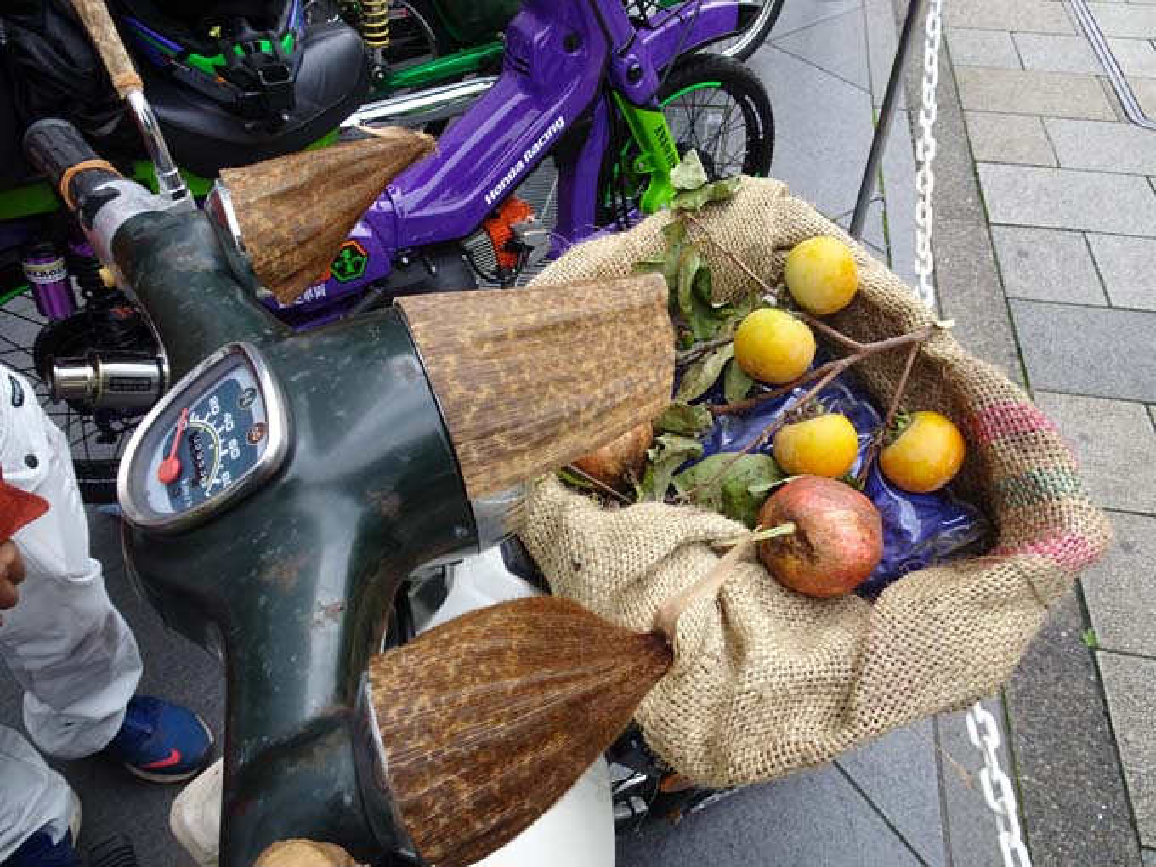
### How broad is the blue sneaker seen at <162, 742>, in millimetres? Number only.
102

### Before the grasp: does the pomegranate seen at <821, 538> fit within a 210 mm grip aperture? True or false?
True

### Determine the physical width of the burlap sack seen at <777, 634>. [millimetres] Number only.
386

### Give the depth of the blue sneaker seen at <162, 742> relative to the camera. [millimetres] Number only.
1529

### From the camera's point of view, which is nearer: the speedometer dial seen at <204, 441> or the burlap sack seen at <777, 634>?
speedometer dial

